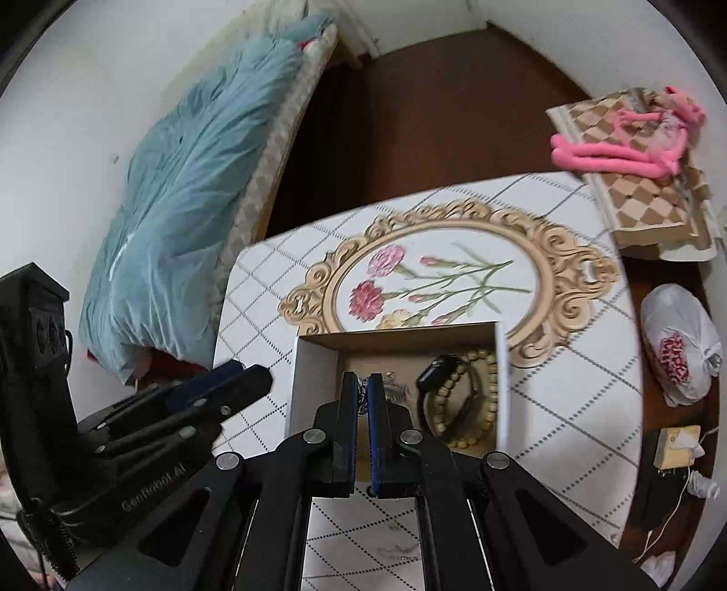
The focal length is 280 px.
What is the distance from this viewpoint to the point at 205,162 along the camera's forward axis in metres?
0.47

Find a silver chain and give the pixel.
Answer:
(362, 398)

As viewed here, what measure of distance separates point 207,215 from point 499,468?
21.90 inches

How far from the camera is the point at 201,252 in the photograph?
438 millimetres

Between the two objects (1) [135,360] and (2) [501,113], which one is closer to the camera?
(1) [135,360]

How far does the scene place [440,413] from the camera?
22.9 cm

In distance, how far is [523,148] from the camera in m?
0.75

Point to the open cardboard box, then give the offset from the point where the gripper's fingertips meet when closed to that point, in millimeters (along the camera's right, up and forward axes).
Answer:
[314, 364], offset (-47, -16, 135)

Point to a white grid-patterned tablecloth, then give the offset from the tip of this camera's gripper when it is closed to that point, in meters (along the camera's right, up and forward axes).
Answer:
(568,387), offset (0.178, -0.031, 0.057)

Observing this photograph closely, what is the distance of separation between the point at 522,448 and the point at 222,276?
1.758 feet

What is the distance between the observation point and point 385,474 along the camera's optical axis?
0.07 m

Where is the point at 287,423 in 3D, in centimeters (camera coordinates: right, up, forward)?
(-6.5, -10.1, 22.6)

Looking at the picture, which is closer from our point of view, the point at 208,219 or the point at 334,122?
the point at 208,219

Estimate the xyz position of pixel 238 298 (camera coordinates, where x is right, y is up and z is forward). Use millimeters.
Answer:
(-202, 17, 430)

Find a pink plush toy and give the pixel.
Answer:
[627,146]

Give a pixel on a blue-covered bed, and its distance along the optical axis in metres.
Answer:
[191,182], 0.448 metres

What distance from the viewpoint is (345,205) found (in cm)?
103.6

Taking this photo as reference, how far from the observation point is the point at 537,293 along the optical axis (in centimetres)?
22.5

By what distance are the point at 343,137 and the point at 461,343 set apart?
4.394ft

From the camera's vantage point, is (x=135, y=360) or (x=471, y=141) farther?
(x=471, y=141)

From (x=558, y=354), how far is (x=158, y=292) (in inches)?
21.21

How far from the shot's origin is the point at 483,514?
5.4 cm
